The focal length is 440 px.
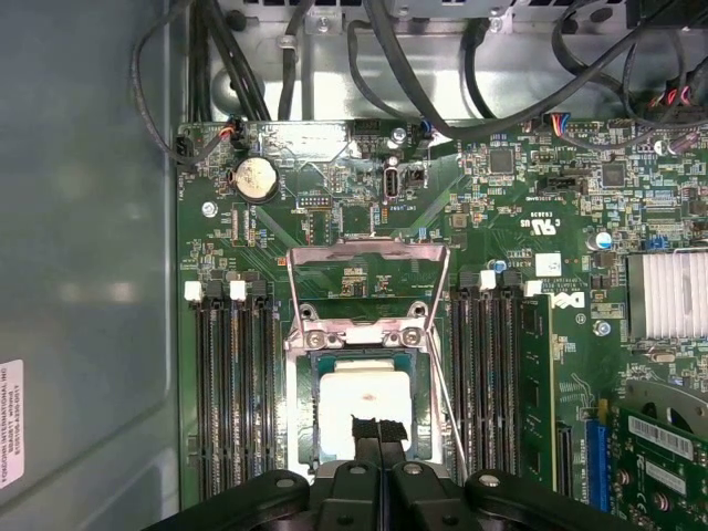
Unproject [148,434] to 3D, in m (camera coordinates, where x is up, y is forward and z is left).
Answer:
(-0.070, 0.187, 0.088)

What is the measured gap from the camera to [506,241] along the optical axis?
0.222 metres

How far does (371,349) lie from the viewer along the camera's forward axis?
0.702ft

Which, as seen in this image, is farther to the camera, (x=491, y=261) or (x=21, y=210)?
(x=491, y=261)

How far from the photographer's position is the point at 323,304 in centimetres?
21.8

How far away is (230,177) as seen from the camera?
8.45 inches

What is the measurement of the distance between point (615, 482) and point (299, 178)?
20.9cm

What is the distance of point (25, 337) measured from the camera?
115mm

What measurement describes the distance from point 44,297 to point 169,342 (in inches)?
3.57

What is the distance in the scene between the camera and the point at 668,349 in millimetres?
222

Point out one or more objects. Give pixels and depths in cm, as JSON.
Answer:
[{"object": "cpu", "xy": [356, 401], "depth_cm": 20.7}, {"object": "motherboard socket", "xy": [304, 383], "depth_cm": 21.5}]

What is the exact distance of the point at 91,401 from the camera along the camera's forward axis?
5.70 inches

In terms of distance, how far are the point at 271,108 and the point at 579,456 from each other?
241 millimetres

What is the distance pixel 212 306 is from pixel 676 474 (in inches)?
8.07

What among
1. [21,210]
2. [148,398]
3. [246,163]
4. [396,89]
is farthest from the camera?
[396,89]

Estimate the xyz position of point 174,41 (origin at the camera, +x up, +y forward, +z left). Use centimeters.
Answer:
(11.8, 22.1, 9.1)

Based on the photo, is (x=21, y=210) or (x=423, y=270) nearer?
(x=21, y=210)

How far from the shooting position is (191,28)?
0.234 m
